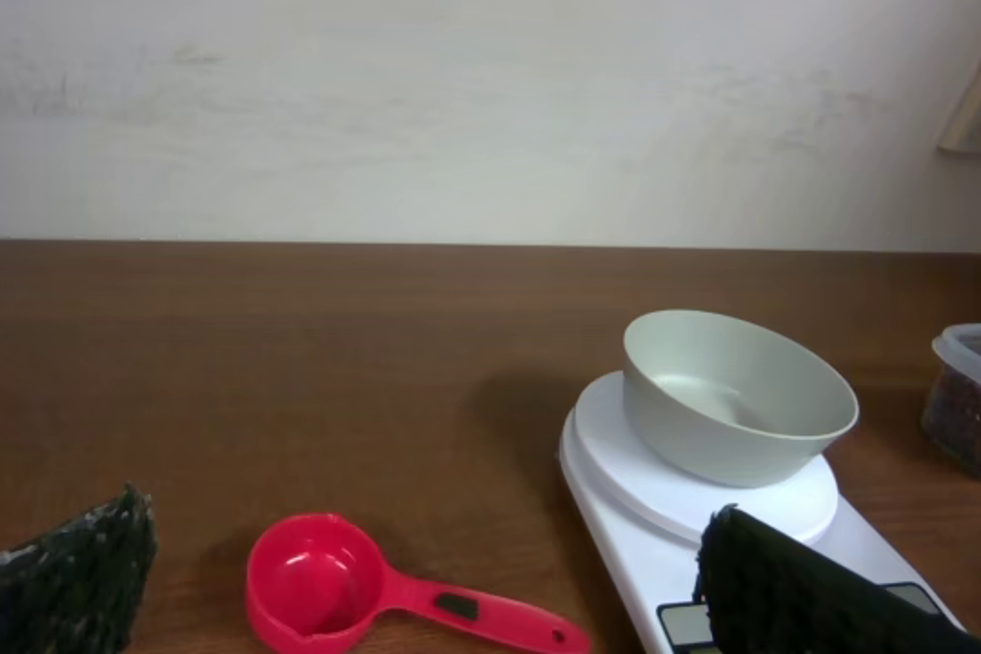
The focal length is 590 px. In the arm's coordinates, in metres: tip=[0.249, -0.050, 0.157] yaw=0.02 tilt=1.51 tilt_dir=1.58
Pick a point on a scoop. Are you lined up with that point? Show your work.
Scoop: at (331, 582)
Spot straight below the gripper: below the image
Offset right in the image ~ -0.032 m
Offset up in the image ~ 0.109 m
Image right, in the arm's axes = (cos(yaw), sin(yaw)) = (cos(0.02), sin(0.02)) = (1.000, 0.020)
Image up, in the arm's axes = (-sin(yaw), cos(yaw)) = (-0.020, 1.000)
Move = offset right * image right + offset up * image up = -0.032 * (1.000, 0.020) + 0.109 * (-0.020, 1.000) = (-0.034, 0.108) m
New position = tip + move = (0.249, -0.050) + (-0.034, 0.108) = (0.215, 0.058) m
Length of the move = sqrt((-0.034)**2 + 0.108**2) = 0.113 m
Lined up (within 0.02 m)? 0.113 >= 0.02, so no
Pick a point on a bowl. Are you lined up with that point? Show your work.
Bowl: at (736, 395)
Spot straight below the gripper: below the image
Offset right in the image ~ 0.202 m
Offset up in the image ~ 0.234 m
Image right, in the arm's axes = (cos(yaw), sin(yaw)) = (cos(0.02), sin(0.02)) = (1.000, 0.020)
Image up, in the arm's axes = (-sin(yaw), cos(yaw)) = (-0.020, 1.000)
Move = offset right * image right + offset up * image up = 0.202 * (1.000, 0.020) + 0.234 * (-0.020, 1.000) = (0.197, 0.238) m
New position = tip + move = (0.249, -0.050) + (0.197, 0.238) = (0.446, 0.188) m
Length of the move = sqrt(0.197**2 + 0.238**2) = 0.309 m
Lined up (within 0.02 m)? 0.309 >= 0.02, so no
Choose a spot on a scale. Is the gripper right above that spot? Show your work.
Scale: at (636, 518)
Spot straight below the gripper: below the image
Offset right in the image ~ 0.116 m
Offset up in the image ~ 0.146 m
Image right, in the arm's axes = (cos(yaw), sin(yaw)) = (cos(0.02), sin(0.02)) = (1.000, 0.020)
Image up, in the arm's axes = (-sin(yaw), cos(yaw)) = (-0.020, 1.000)
Move = offset right * image right + offset up * image up = 0.116 * (1.000, 0.020) + 0.146 * (-0.020, 1.000) = (0.113, 0.148) m
New position = tip + move = (0.249, -0.050) + (0.113, 0.148) = (0.362, 0.098) m
Length of the move = sqrt(0.113**2 + 0.148**2) = 0.186 m
Lined up (within 0.02 m)? 0.186 >= 0.02, so no
